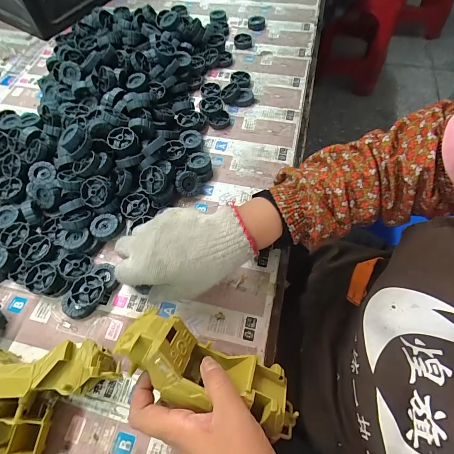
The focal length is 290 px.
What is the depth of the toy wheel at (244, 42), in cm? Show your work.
Endpoints: (233, 41), (252, 41)
True size ≈ 3.7 cm
Size in pixels = 252 - 233 = 19 px
Distance = focal length * true size / size in pixels = 290 * 3.7 / 19 = 56.5 cm
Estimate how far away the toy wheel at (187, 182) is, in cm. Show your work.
Endpoints: (174, 185), (203, 185)
True size ≈ 4.3 cm
Size in pixels = 203 - 174 = 29 px
Distance = focal length * true size / size in pixels = 290 * 4.3 / 29 = 43.0 cm
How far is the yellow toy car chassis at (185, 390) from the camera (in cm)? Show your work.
Endpoints: (121, 336), (296, 421)
True size ≈ 18.3 cm
Size in pixels = sqrt((296 - 121)^2 + (421 - 336)^2) = 195 px
Distance = focal length * true size / size in pixels = 290 * 18.3 / 195 = 27.2 cm
